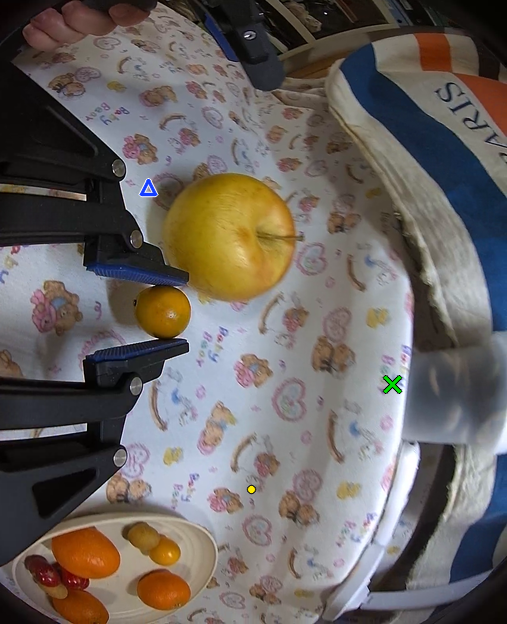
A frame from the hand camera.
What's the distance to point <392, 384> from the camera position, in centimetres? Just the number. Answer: 14
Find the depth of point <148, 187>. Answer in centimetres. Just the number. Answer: 15
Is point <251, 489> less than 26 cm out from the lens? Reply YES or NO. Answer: YES
